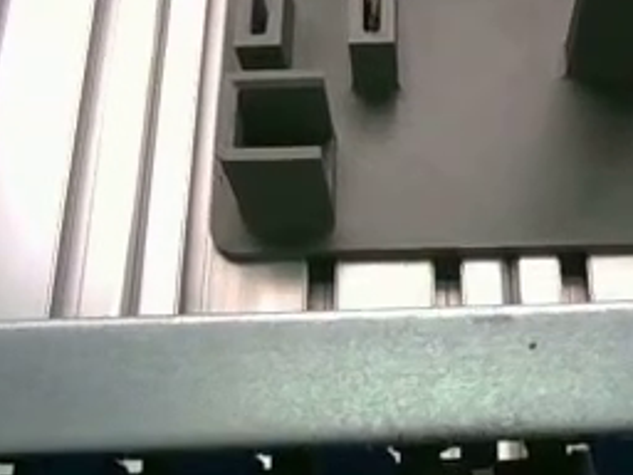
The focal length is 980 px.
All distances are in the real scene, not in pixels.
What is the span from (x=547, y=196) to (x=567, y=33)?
2.30 inches

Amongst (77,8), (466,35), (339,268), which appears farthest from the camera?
(77,8)

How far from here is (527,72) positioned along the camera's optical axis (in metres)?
0.33

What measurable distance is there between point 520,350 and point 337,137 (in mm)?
218

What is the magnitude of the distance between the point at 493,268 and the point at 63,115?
156mm

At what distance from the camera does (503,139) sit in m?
0.32

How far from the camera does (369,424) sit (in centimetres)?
11.3

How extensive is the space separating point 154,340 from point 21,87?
256 mm

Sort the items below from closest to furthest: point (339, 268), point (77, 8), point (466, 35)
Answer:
1. point (339, 268)
2. point (466, 35)
3. point (77, 8)

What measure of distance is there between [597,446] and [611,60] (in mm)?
210

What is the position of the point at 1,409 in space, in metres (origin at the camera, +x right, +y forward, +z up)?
(-0.036, 0.119, -0.020)

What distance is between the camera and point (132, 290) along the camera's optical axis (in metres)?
0.32

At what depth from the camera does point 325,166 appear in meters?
0.28

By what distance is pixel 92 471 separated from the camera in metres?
0.14

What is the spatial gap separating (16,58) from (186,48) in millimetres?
59

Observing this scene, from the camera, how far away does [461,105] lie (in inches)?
12.89

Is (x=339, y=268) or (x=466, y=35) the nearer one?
(x=339, y=268)

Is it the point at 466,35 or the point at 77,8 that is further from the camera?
the point at 77,8

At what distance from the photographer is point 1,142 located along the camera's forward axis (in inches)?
13.62

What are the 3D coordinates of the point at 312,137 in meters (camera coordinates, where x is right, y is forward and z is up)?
(0.000, 0.308, 0.031)

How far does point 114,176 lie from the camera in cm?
33.6

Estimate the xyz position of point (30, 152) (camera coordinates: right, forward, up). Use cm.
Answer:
(-9.4, 34.3, 2.8)
